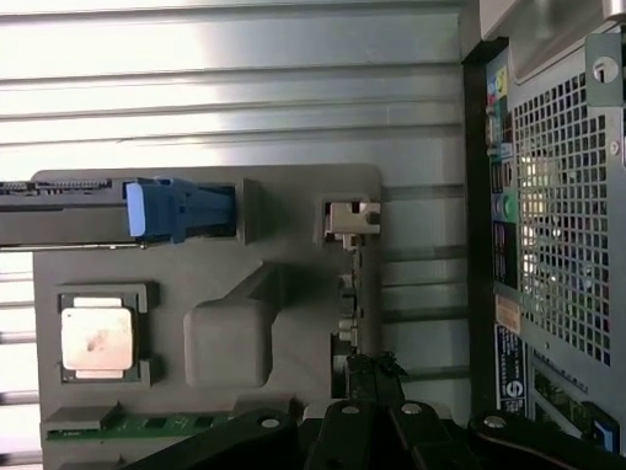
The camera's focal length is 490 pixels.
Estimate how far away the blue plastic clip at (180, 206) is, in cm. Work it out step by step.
Actual span ≈ 2.3 cm
Edge pixels: (180, 180), (180, 241)
Apparent span = 241 − 180 = 61 px
Depth = focal length × actual span / apparent span = 490 × 2.3 / 61 = 18.5 cm
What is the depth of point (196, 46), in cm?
30.7
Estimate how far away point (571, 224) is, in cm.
20.0
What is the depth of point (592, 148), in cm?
18.0
